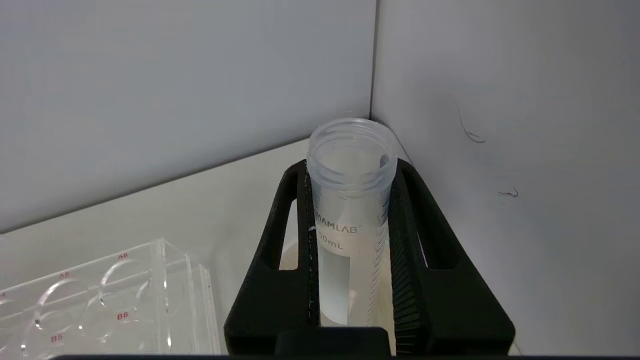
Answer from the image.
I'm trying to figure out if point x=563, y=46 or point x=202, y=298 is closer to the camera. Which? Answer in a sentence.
That's point x=563, y=46.
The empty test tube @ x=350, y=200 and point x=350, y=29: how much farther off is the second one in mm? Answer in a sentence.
My estimate is 112 mm.
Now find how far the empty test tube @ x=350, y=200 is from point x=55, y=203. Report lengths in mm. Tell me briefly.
Estimated: 306 mm.
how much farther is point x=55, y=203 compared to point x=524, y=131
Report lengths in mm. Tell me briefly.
Roughly 154 mm.
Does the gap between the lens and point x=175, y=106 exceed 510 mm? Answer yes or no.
no
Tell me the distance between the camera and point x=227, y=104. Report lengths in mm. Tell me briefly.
Maybe 277 mm.
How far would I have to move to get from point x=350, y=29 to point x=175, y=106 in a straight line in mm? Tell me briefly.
roughly 153 mm
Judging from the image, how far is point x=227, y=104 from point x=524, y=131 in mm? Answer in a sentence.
It comes to 221 mm.
